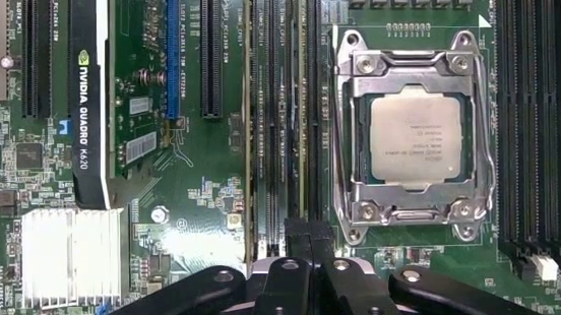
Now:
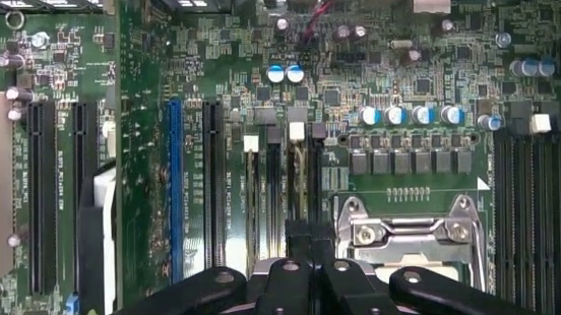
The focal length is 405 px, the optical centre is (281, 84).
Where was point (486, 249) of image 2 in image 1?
[488, 87]
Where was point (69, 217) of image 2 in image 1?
[63, 52]
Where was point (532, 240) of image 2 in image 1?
[534, 77]
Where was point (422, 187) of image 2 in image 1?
[422, 23]
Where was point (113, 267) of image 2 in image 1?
[105, 7]
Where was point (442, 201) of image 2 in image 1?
[443, 37]
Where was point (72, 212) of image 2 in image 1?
[67, 42]
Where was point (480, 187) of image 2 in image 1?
[481, 25]
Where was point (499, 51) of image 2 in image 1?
out of view
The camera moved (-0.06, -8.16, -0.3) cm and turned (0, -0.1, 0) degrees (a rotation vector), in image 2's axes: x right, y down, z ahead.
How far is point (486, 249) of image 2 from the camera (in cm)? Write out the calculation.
Match in image 1: (488, 87)
Lens distortion: small
Corrected for the turn = (488, 87) rotated by (0, 0.1, 0) degrees = (489, 87)
Disparity in y = 87 − 249 = -162 px
Pixels from centre = 87 − 84 = 3 px
Depth = (focal length × move down − pixels from centre × move ahead) ÷ disparity = (405 × (-8.16) − 3 × (-0.3)) ÷ (-162) = (-3304.8 − (-0.9)) ÷ (-162) = -3303.9 ÷ (-162) = 20.4 cm
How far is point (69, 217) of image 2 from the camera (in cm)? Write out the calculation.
Match in image 1: (63, 52)
Lens distortion: small
Corrected for the turn = (63, 52) rotated by (0, 0.1, 0) degrees = (64, 52)
Disparity in y = 52 − 217 = -165 px
Pixels from centre = 52 − 84 = -32 px
Depth = (focal length × move down − pixels from centre × move ahead) ÷ disparity = (405 × (-8.16) − (-32) × (-0.3)) ÷ (-165) = (-3304.8 − 9.6) ÷ (-165) = -3314.4 ÷ (-165) = 20.1 cm
